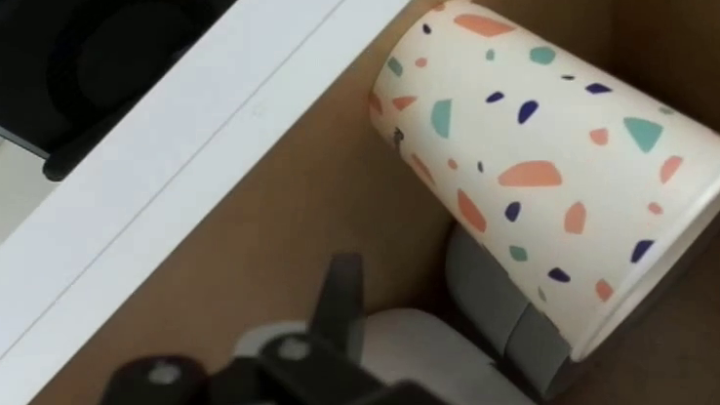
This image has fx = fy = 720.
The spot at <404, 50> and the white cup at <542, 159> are 65 mm apart.
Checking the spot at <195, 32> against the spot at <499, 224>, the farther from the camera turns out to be the spot at <195, 32>.
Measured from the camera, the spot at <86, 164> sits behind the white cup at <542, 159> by 42 mm.
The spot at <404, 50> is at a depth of 244 mm.
